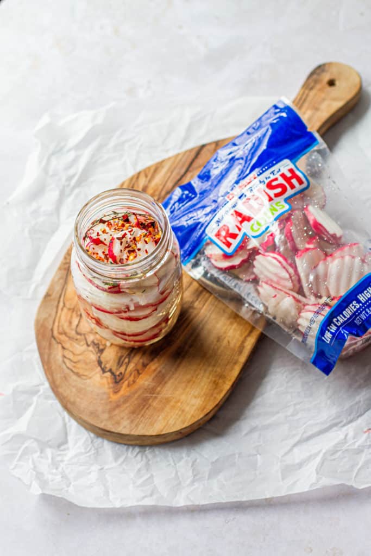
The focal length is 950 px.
Measured from the camera, the wooden cutting board seen at (199, 329) is seventy-five centimetres away.
Measured from the camera, the jar rim seen at (103, 206) is sixty-nine centimetres away.
Measured from the camera, the spot at (161, 78) is ninety-four centimetres away.
